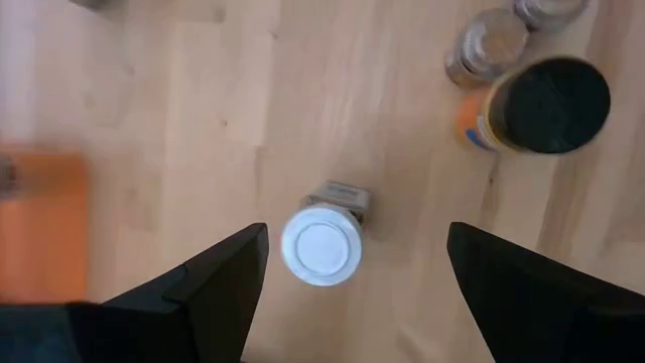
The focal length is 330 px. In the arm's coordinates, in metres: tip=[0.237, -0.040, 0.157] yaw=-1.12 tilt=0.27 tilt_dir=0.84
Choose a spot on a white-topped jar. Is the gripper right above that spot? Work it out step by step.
White-topped jar: pixel (320, 245)
Spot straight below the gripper: (358, 193)
Error right in the image ≈ -0.020 m
Error up in the image ≈ -0.020 m
Image right, in the arm's axes = (cos(yaw), sin(yaw)) = (cos(-1.12), sin(-1.12)) = (0.436, -0.900)
Image up, in the arm's axes = (-sin(yaw), cos(yaw)) = (0.900, 0.436)
Move = error right × image right + error up × image up = -0.020 × (0.436, -0.900) + (-0.020) × (0.900, 0.436) = (-0.027, 0.009) m
Goal = tip + move = (0.237, -0.040) + (-0.027, 0.009) = (0.210, -0.031) m
Length of the move = √((-0.027)² + 0.009²) = 0.028 m
Lined up (within 0.02 m)? 0.028 ≥ 0.02, so no
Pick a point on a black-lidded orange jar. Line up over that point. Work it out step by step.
Black-lidded orange jar: pixel (549, 101)
Spot straight below the gripper: (358, 193)
Error right in the image ≈ 0.087 m
Error up in the image ≈ 0.051 m
Image right, in the arm's axes = (cos(yaw), sin(yaw)) = (cos(-1.12), sin(-1.12)) = (0.436, -0.900)
Image up, in the arm's axes = (-sin(yaw), cos(yaw)) = (0.900, 0.436)
Move = error right × image right + error up × image up = 0.087 × (0.436, -0.900) + 0.051 × (0.900, 0.436) = (0.084, -0.056) m
Goal = tip + move = (0.237, -0.040) + (0.084, -0.056) = (0.321, -0.096) m
Length of the move = √(0.084² + (-0.056)²) = 0.101 m
Lined up before moving (within 0.02 m)? 0.101 ≥ 0.02, so no
